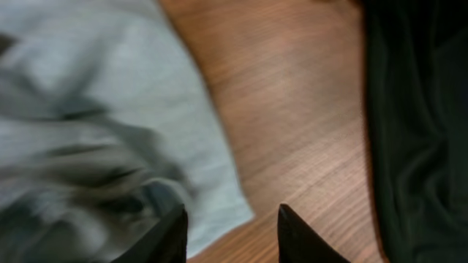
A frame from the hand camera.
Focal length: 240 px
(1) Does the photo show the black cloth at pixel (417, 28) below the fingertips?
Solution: no
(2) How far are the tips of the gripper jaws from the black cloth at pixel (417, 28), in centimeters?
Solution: 29.6
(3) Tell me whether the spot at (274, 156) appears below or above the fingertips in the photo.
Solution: above
